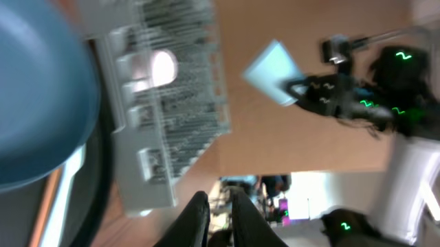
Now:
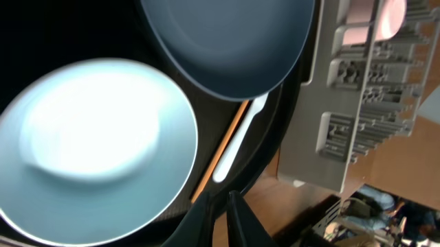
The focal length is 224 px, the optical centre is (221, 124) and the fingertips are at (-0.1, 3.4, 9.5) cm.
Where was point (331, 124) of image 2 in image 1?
[151, 157]
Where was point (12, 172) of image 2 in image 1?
out of view
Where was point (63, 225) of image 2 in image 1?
out of view
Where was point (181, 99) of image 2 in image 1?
out of view
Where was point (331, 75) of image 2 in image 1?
[135, 120]
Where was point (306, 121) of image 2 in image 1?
[130, 160]
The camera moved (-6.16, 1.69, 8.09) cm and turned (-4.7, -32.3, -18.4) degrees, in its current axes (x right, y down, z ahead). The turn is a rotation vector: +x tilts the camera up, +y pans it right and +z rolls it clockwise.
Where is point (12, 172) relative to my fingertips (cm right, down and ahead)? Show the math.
Match in image 1: out of view, so can't triangulate
Depth ≈ 12.4 cm
Right of the camera = (x − centre x) × depth / focal length = (12 − 221) × 12.4 / 224 = -11.6 cm
Down from the camera = (y − centre y) × depth / focal length = (172 − 124) × 12.4 / 224 = 2.7 cm
Offset = (right, down, depth) − fingertips = (-11.6, 2.7, 12.4) − (-0.1, 3.4, 9.5) = (-11.5, -0.7, 2.9) cm
Between the fingers? no
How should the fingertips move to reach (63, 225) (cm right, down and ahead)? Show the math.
Match in image 1: out of view, so can't triangulate
Depth ≈ 13.8 cm
Right of the camera ≈ -9.9 cm
Down from the camera ≈ 6.3 cm
Offset = (right, down, depth) − fingertips = (-9.9, 6.3, 13.8) − (-0.1, 3.4, 9.5) = (-9.8, 2.9, 4.3) cm
Between the fingers? no
